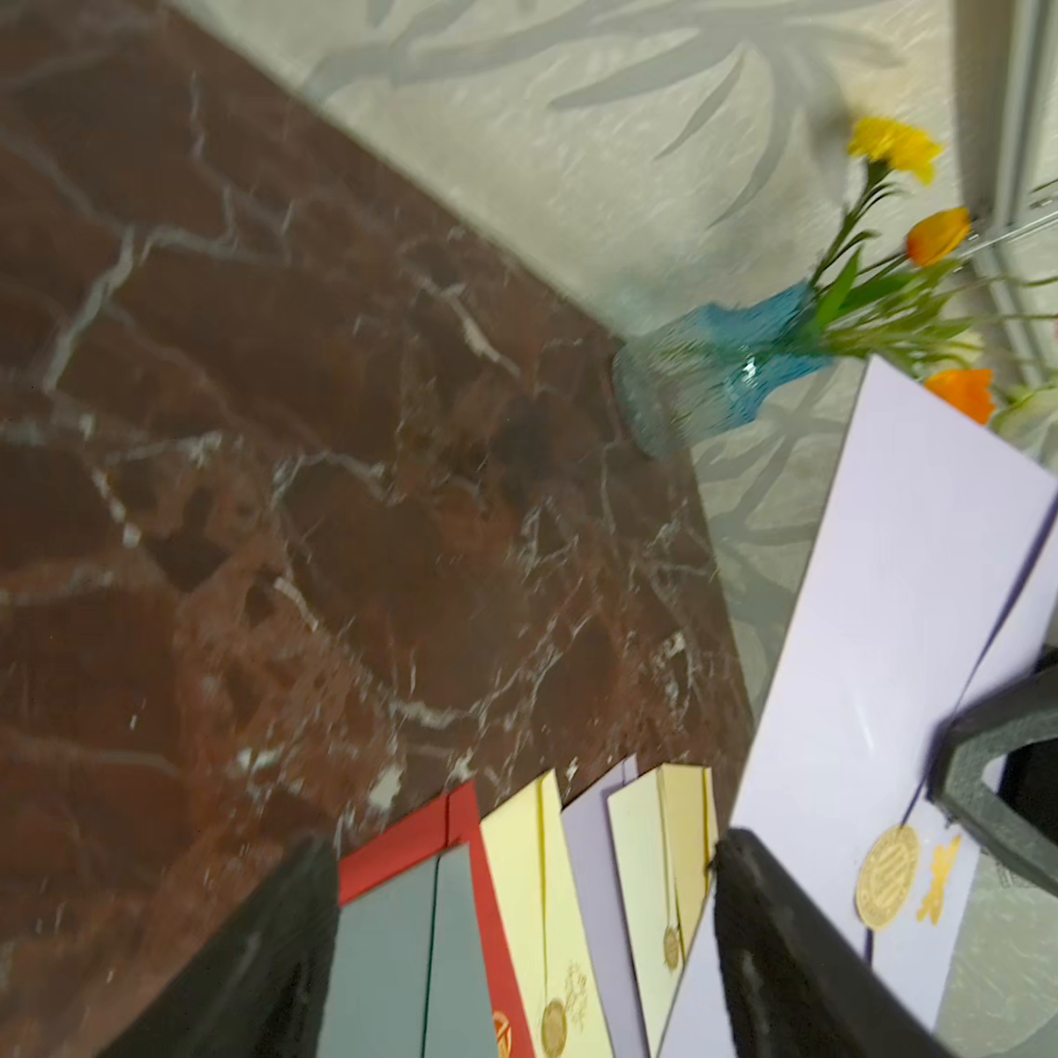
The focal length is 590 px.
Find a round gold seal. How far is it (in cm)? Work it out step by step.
Pixel: (890, 865)
Edge pixels: (874, 929), (898, 827)
Apparent size = sqrt((898 - 874)**2 + (929 - 827)**2) = 105 px
Real size ~ 2.5 cm
Depth = focal length * real size / apparent size = 590 * 2.5 / 105 = 14.0 cm
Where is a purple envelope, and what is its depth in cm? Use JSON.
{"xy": [584, 817], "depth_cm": 39.2}
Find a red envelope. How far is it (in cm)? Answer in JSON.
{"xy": [443, 824], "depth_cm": 29.7}
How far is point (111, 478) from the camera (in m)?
0.22
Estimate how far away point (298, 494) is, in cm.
28.1
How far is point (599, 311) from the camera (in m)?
0.67
